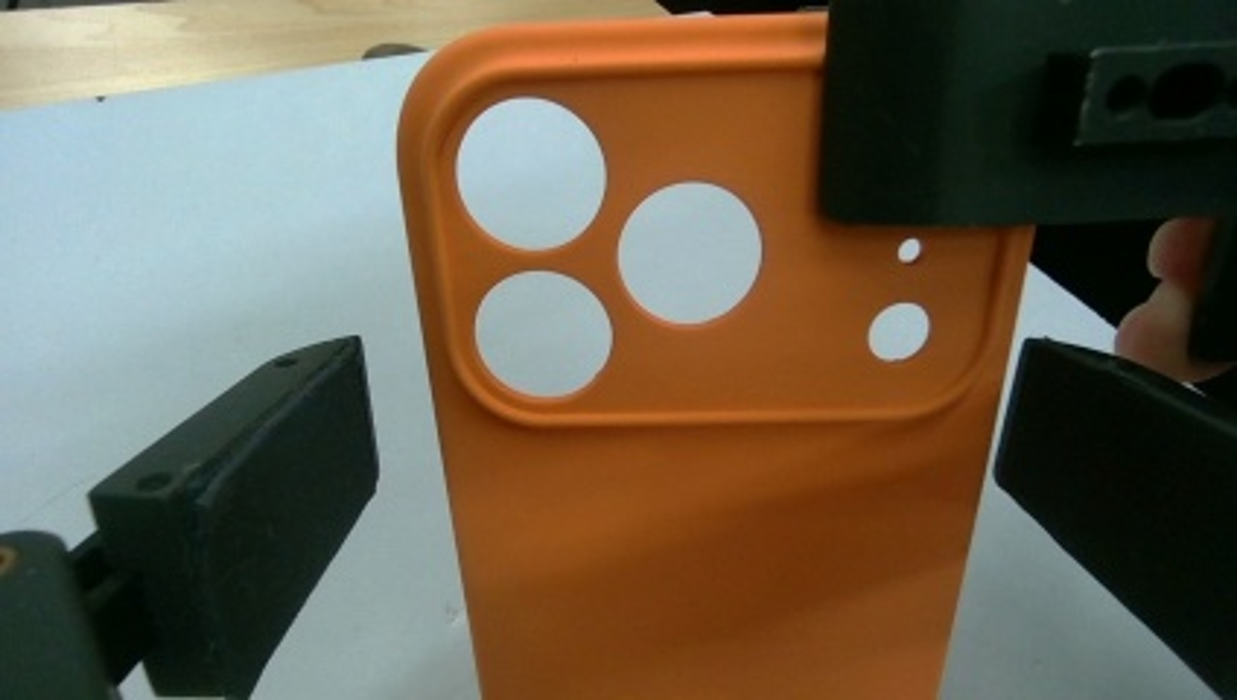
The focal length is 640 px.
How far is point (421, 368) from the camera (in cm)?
22.6
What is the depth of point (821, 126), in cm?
6.8
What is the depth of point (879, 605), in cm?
9.5
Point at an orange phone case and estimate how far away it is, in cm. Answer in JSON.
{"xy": [716, 508], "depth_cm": 8.9}
